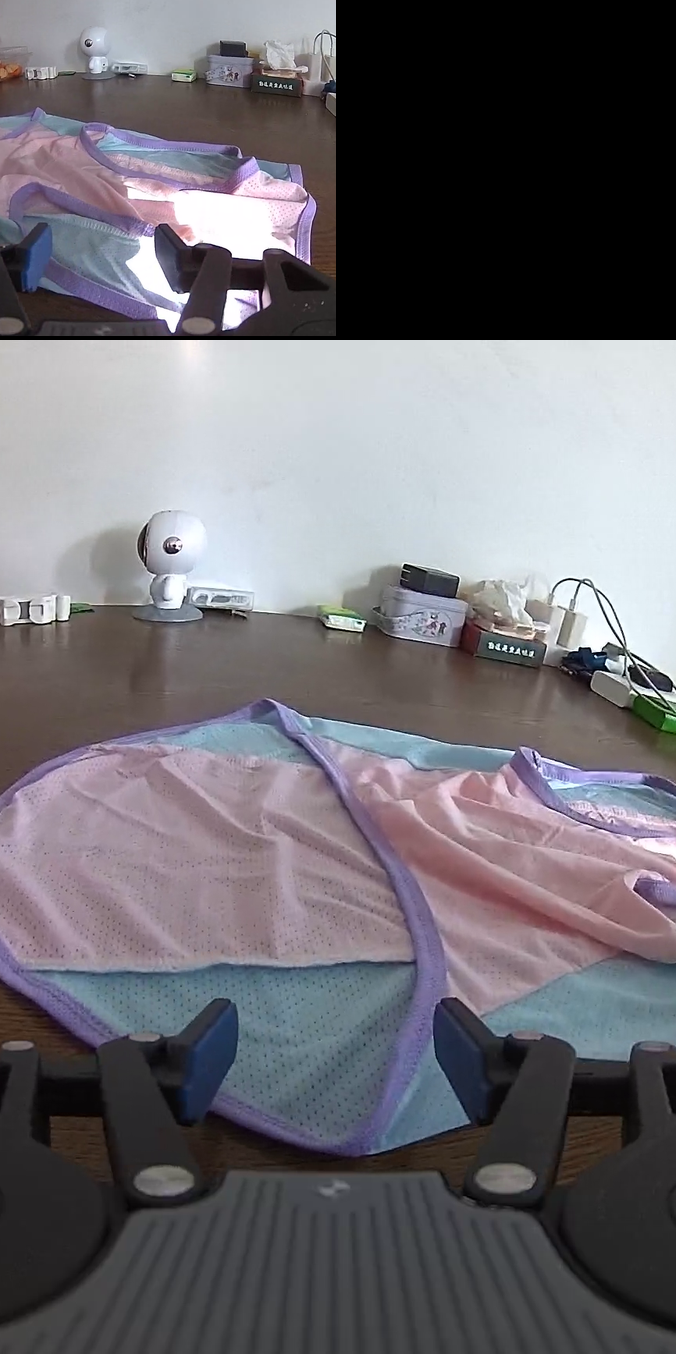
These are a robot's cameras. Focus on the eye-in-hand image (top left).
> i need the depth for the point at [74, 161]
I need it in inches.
12.2 inches
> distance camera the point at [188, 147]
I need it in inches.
13.8 inches
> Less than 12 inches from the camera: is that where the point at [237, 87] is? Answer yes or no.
no
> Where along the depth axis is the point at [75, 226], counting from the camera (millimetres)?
222 millimetres
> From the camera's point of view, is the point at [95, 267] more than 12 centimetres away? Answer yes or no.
yes
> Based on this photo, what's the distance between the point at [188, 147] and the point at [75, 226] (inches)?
6.5 inches
